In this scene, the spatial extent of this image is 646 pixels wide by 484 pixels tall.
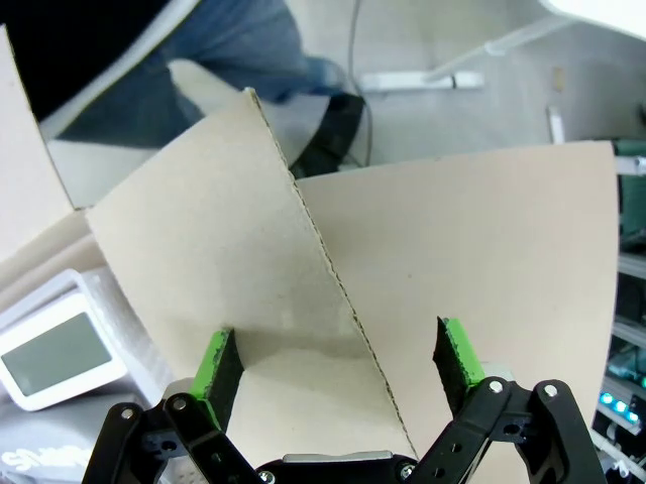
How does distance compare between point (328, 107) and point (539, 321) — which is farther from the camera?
point (328, 107)

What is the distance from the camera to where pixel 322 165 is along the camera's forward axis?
1042mm

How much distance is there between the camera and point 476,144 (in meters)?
1.152

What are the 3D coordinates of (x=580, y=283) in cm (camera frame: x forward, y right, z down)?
(28.7, 25.0, 2.9)

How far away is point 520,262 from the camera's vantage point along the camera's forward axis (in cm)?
26.6

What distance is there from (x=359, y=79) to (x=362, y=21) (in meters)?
0.209

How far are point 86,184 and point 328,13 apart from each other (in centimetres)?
92.6

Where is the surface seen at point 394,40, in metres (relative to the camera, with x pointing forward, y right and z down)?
(1.037, 0.248, -0.686)

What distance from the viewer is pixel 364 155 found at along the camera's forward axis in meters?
1.128

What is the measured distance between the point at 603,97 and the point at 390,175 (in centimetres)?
167.2

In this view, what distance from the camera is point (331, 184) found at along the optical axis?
229 millimetres

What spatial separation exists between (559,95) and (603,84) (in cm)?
33.8

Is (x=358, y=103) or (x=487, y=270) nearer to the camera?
(x=487, y=270)

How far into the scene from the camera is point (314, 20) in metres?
1.011

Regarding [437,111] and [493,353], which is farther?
[437,111]

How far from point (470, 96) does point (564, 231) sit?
1046mm

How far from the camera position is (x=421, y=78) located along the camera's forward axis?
1.034 m

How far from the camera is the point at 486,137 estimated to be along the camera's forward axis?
114.9 centimetres

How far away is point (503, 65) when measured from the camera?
1.122 m

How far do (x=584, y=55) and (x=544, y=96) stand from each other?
0.398 metres

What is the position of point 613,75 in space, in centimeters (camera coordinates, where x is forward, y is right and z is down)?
(116.3, 138.5, -83.5)
